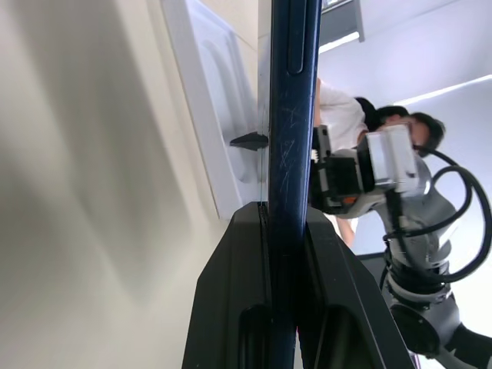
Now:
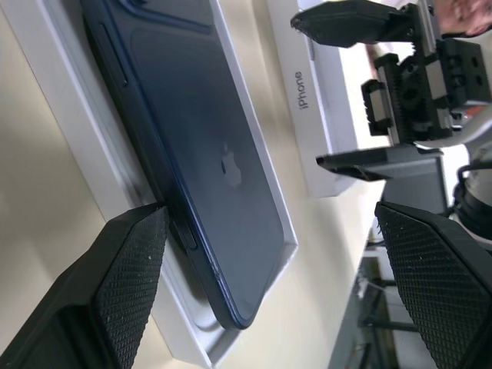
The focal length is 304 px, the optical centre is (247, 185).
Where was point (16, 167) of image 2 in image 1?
[126, 168]
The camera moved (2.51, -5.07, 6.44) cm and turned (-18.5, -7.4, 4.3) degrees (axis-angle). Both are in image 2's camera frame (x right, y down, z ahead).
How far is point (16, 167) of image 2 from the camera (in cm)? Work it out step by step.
In image 1: (126, 168)
Lens distortion: too large to triangulate
Estimated depth ≈ 9.2 cm
